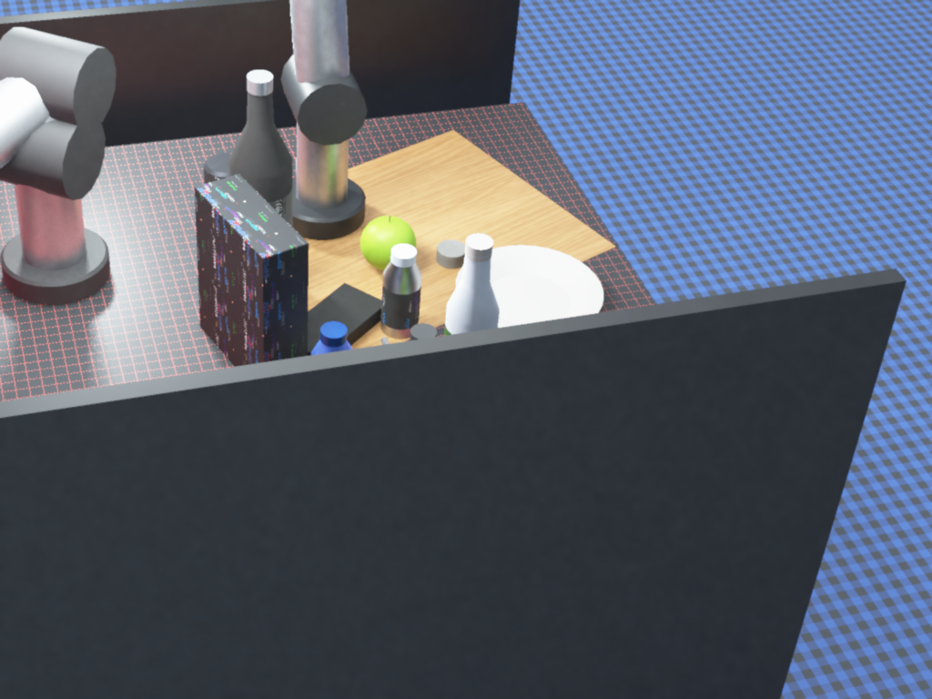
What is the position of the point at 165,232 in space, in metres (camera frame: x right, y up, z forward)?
(-0.396, 0.154, 2.149)

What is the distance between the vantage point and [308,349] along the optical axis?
1952 mm

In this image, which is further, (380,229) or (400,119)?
(400,119)

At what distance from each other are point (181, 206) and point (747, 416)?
923 millimetres

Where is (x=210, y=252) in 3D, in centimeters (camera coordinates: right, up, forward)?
(-29.6, 11.2, 189.5)

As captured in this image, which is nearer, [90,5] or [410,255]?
[410,255]

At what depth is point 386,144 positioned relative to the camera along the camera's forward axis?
2.354m

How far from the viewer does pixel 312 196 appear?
214.2cm

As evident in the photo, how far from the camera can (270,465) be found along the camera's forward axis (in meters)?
1.446

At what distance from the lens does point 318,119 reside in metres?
2.047

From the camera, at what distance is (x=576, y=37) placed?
12.850 feet

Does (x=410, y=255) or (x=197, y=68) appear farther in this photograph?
(x=197, y=68)

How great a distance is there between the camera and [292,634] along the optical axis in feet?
5.246

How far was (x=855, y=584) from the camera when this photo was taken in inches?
101.93

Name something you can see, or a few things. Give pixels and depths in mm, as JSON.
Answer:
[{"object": "cylinder", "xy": [450, 254], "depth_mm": 2122}, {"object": "box", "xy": [249, 275], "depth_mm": 1820}]

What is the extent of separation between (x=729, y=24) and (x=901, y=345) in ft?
4.101

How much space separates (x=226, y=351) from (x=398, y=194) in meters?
0.418

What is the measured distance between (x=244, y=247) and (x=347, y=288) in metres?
0.263
